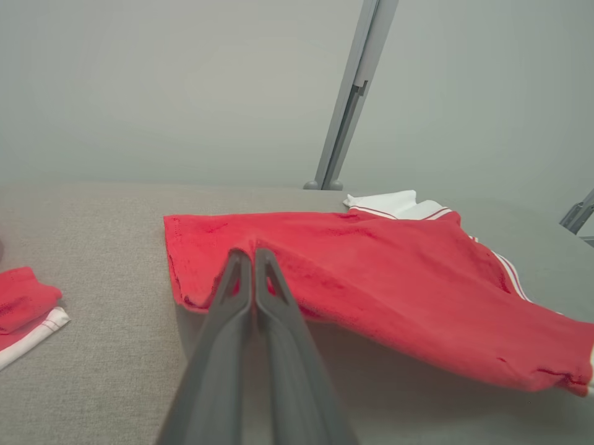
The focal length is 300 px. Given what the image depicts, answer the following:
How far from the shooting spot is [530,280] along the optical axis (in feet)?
1.456

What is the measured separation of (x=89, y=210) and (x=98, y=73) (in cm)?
36.1

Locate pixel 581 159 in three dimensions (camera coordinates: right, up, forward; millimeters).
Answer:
(900, 201, 1051)

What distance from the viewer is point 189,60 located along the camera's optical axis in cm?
60.3

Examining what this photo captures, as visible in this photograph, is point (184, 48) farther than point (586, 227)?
No

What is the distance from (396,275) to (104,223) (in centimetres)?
36.3

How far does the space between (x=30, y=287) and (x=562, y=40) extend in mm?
1150

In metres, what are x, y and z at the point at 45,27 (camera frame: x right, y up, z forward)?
(-0.454, 0.358, 0.496)

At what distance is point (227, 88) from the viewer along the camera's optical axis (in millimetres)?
655

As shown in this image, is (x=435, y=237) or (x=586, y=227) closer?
(x=435, y=237)

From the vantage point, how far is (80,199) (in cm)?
39.2

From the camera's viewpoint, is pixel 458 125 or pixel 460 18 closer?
pixel 460 18

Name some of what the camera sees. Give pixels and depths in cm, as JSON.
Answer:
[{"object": "garment", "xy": [419, 290], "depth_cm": 36.0}]

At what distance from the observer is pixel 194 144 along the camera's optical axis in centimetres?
70.4

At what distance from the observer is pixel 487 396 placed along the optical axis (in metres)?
0.282

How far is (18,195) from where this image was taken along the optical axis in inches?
14.82

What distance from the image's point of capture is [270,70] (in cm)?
66.3

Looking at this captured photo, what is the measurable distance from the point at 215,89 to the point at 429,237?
514 mm
